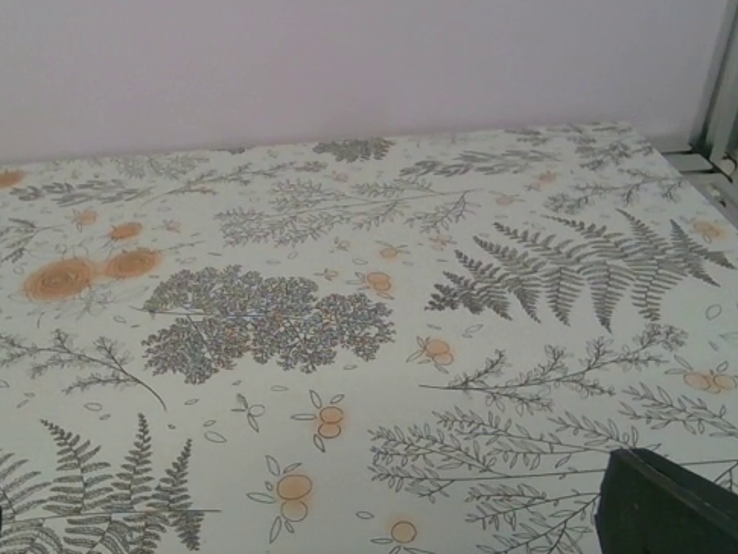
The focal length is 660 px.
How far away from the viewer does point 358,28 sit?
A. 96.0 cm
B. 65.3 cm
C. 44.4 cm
C
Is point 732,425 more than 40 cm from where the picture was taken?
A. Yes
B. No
B
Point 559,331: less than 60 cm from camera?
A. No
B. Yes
B
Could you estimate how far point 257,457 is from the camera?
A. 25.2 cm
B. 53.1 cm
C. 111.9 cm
A
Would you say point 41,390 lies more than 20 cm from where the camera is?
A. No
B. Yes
B
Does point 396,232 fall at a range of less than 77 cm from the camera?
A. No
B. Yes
B
